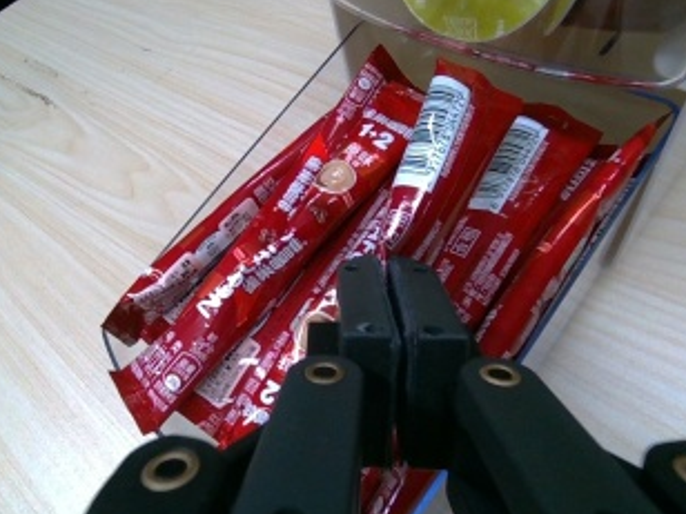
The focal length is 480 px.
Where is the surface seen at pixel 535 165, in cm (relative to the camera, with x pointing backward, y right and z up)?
(-14.5, 5.7, 2.7)

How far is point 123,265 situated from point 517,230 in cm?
20.8

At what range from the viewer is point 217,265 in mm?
169

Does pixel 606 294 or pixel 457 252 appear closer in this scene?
pixel 457 252

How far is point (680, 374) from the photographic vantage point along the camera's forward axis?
18.0 centimetres

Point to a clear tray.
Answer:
[629, 203]

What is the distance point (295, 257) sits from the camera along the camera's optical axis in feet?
0.512

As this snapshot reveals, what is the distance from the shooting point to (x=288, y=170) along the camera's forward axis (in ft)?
0.601

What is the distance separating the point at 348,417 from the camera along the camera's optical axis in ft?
0.203

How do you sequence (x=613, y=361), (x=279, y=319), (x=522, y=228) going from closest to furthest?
1. (x=522, y=228)
2. (x=279, y=319)
3. (x=613, y=361)

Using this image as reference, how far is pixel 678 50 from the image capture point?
116 millimetres

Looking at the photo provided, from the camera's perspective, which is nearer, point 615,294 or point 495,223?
point 495,223

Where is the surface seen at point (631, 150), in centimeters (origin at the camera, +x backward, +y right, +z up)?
(-13.6, 8.0, 3.0)

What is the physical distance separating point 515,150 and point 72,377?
0.219m

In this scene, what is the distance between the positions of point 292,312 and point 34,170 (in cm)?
26.5

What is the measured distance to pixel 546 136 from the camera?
0.485ft

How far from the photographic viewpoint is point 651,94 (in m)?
0.128

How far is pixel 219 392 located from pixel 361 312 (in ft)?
0.303
